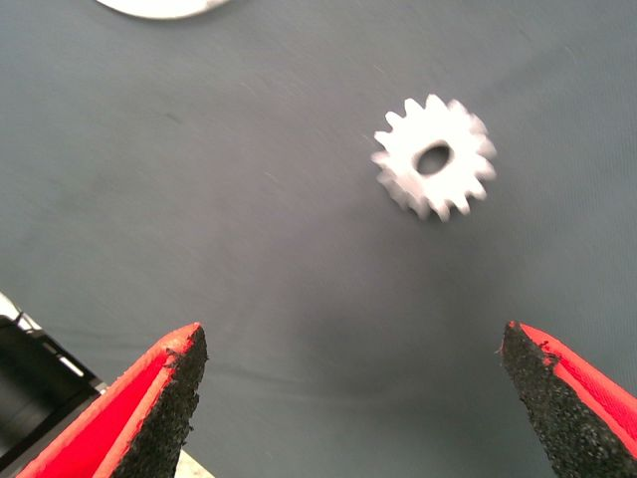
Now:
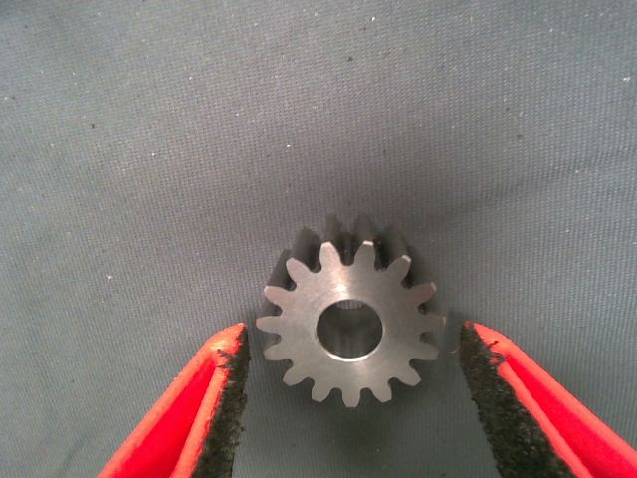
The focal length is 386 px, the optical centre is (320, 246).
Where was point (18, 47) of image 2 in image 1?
[220, 36]
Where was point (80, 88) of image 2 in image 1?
[253, 52]
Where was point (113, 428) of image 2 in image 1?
[271, 288]
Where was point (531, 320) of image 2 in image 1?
[559, 163]
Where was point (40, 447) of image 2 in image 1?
[221, 309]
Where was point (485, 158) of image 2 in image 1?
[506, 53]
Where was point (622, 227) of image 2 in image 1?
[613, 84]
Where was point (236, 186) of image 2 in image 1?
[348, 98]
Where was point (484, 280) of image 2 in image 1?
[519, 138]
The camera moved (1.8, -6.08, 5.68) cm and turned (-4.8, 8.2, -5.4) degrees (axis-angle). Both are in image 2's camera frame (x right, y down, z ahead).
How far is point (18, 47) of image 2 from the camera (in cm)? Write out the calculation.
Same point in image 1: (220, 36)
Lens distortion: small
With the camera's turn undone = (220, 36) rotated by (4.8, -8.2, 5.4) degrees = (176, -32)
Parallax in x = 176 - 18 = 158 px
Pixels from centre = 176 - 320 = -144 px
Depth = (focal length * move right - pixels from centre * move ahead) / parallax = (386 * 1.8 - (-144) * 5.68) / 158 = (694.8 - (-817.92)) / 158 = 1512.72 / 158 = 9.6 cm
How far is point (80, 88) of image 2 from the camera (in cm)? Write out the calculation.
Same point in image 1: (253, 52)
Lens distortion: small
With the camera's turn undone = (253, 52) rotated by (4.8, -8.2, 5.4) degrees = (212, -7)
Parallax in x = 212 - 80 = 132 px
Pixels from centre = 212 - 320 = -108 px
Depth = (focal length * move right - pixels from centre * move ahead) / parallax = (386 * 1.8 - (-108) * 5.68) / 132 = (694.8 - (-613.44)) / 132 = 1308.24 / 132 = 9.9 cm
